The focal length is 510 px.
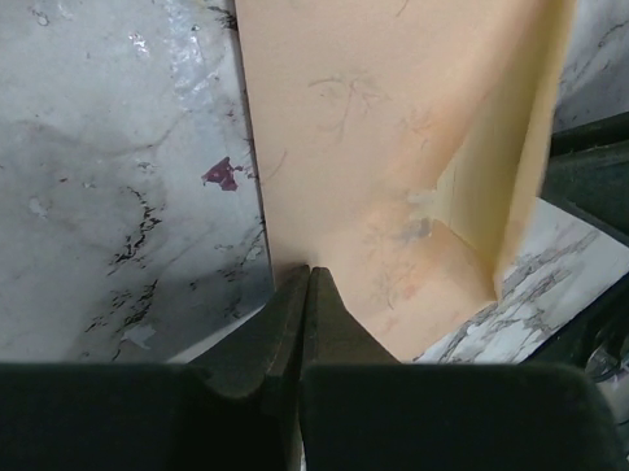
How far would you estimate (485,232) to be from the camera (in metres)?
0.198

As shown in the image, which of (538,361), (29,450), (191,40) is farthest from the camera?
(538,361)

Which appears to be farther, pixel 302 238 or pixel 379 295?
pixel 379 295

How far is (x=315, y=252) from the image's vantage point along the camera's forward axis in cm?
15.1

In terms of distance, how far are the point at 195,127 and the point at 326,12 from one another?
0.129 feet

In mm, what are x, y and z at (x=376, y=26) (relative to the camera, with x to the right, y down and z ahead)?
(15, -52, 123)

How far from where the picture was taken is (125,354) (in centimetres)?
13.1

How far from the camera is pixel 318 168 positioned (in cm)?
13.4

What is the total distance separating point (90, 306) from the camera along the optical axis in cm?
11.8

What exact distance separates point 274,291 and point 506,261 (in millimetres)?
111

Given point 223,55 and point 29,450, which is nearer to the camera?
point 29,450

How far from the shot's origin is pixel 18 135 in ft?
0.301

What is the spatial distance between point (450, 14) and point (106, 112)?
93mm

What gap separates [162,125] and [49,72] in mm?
23

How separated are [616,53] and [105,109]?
19.8cm

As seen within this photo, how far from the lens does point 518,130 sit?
6.96 inches

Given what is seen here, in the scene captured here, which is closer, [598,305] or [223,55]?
[223,55]

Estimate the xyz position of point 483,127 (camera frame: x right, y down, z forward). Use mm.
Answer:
(56, -36, 166)

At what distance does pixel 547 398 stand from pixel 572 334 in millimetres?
350

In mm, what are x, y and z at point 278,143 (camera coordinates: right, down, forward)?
(-9, -23, 124)

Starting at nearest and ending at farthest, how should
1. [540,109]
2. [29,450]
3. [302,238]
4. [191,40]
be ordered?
[29,450]
[191,40]
[302,238]
[540,109]

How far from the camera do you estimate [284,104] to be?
0.119 meters

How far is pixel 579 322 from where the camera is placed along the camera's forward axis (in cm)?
33.8
